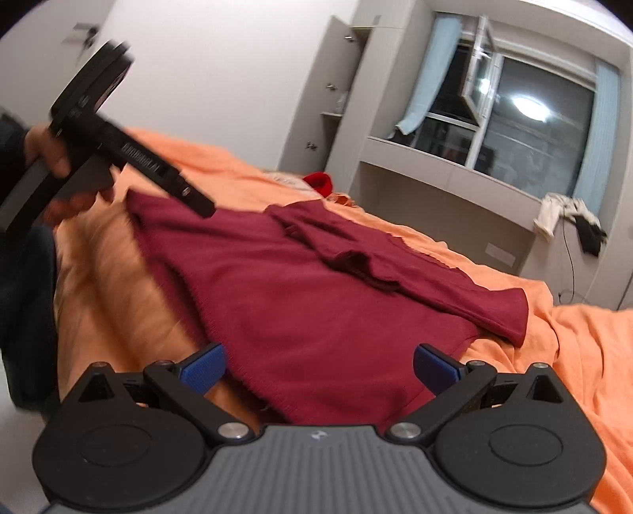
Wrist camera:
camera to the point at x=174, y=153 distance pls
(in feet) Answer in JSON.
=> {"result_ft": 2.4}
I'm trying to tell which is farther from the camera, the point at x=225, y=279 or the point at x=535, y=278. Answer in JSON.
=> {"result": "point at x=535, y=278"}
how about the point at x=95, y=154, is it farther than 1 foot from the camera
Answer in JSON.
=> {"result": false}
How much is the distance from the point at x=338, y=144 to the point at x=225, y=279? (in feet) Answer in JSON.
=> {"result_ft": 7.3}
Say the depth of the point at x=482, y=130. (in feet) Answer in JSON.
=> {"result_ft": 6.6}
